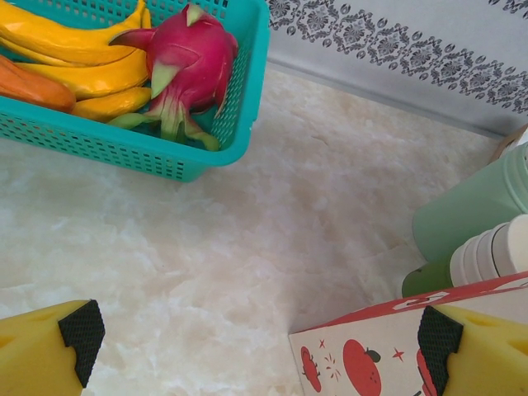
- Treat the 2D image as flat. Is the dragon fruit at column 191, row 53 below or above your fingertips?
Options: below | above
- above
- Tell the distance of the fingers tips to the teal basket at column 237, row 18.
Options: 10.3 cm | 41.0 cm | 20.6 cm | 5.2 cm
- 41.0 cm
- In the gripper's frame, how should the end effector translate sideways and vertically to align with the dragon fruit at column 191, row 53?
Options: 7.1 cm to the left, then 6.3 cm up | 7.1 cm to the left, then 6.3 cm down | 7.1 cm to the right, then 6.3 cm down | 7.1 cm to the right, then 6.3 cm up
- 7.1 cm to the left, then 6.3 cm up
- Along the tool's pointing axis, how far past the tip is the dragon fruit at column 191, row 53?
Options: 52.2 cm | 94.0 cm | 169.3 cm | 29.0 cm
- 29.0 cm
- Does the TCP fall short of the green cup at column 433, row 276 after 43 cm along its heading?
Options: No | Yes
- No
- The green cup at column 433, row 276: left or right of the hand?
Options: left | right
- right
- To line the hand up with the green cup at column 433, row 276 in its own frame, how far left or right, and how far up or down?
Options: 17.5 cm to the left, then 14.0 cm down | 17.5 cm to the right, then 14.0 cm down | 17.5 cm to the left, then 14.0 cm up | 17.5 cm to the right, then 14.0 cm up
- 17.5 cm to the right, then 14.0 cm down
